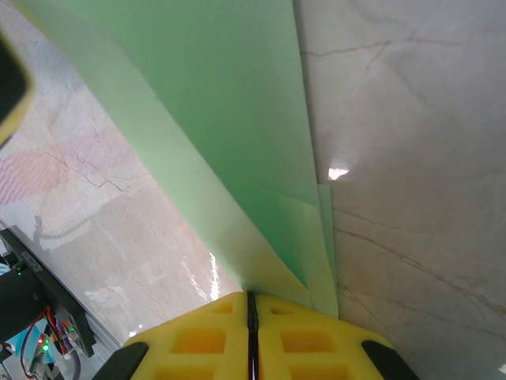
How far away is the green sheet at (198, 79) from the hand's fingertips? -> Around 2.6 in to the green sheet at (198, 79).
